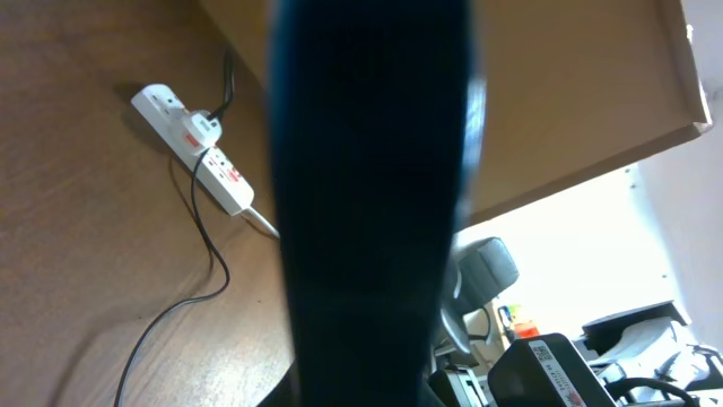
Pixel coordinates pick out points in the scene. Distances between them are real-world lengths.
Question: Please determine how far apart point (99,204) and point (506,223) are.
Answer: Close to 2.737 metres.

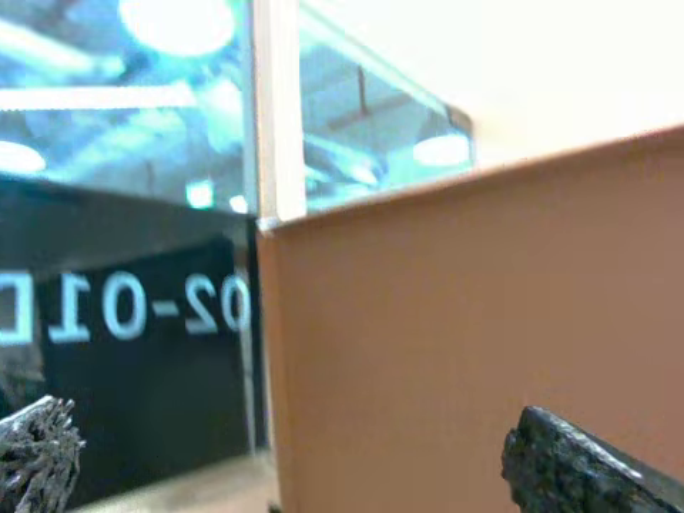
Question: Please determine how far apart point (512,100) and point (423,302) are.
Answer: Close to 1.808 metres.

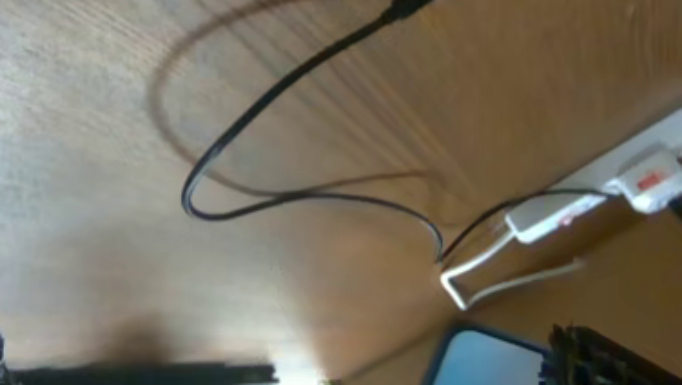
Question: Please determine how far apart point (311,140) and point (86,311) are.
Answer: Close to 0.202 metres.

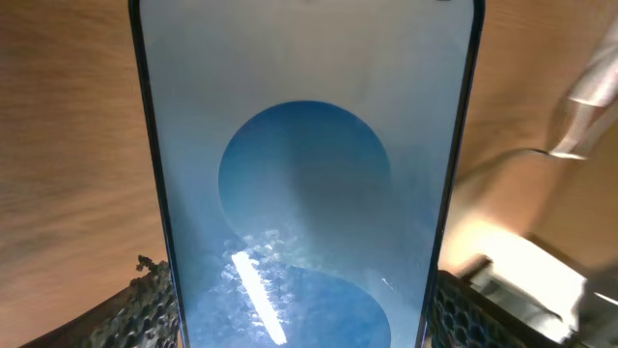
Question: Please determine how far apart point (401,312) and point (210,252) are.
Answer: Close to 0.058 metres.

